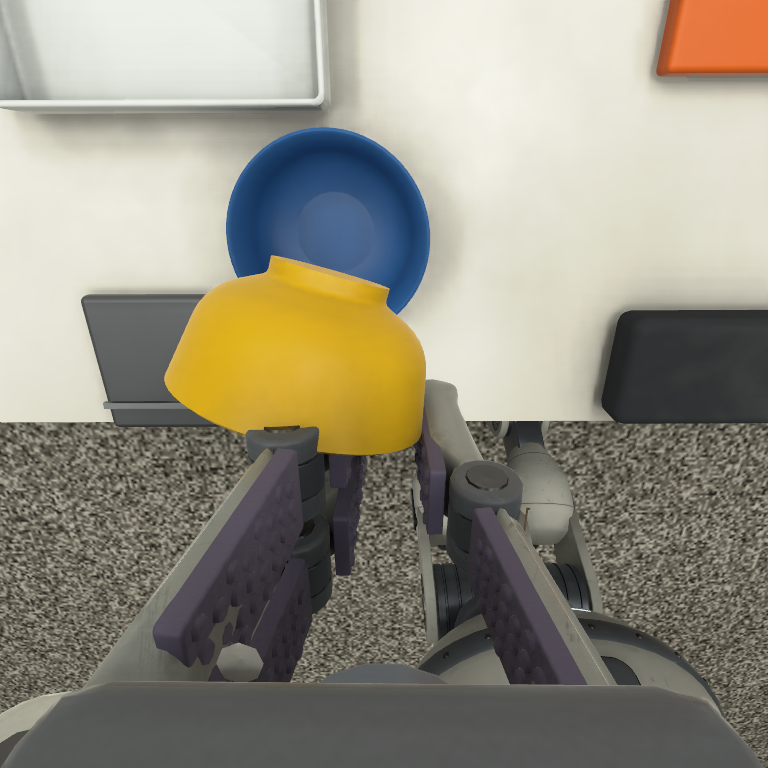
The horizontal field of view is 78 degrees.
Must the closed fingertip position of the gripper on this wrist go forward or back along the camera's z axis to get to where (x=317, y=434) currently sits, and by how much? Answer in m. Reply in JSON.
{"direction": "back", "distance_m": 0.042}

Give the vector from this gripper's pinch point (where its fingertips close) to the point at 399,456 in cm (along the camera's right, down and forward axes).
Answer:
(4.5, 20.2, 126.6)

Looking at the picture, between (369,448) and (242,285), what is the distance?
0.044 metres

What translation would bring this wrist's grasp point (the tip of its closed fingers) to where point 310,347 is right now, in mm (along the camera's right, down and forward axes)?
(-15, -21, -43)

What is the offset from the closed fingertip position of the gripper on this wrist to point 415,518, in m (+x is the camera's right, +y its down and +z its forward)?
(0.048, 0.197, 0.604)

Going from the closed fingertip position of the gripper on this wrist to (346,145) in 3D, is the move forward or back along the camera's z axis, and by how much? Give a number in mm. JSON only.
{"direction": "forward", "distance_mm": 92}

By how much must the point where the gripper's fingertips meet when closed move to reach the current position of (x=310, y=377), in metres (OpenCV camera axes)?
(-0.015, -0.015, -0.043)

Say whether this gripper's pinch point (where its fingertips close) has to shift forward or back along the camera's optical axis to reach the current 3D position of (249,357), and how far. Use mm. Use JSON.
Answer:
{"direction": "back", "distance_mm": 43}

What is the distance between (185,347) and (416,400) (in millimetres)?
51

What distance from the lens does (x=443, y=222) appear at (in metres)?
0.270

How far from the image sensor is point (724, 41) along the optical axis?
22.3cm

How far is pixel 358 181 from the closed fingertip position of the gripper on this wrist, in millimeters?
171

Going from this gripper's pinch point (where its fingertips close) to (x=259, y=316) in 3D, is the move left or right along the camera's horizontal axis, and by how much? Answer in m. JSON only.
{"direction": "left", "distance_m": 0.025}

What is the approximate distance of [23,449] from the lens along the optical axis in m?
1.390

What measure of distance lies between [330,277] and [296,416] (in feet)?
0.100

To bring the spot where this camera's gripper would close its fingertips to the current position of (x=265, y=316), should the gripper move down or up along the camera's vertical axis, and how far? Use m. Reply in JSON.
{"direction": "up", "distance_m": 0.027}

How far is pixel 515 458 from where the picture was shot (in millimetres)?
791

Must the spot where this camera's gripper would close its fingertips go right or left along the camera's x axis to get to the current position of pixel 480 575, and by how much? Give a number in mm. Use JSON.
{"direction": "right", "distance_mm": 17}

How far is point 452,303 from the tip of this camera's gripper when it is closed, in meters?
0.175

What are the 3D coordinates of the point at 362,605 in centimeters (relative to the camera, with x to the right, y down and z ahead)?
(-7.6, 78.0, 165.4)
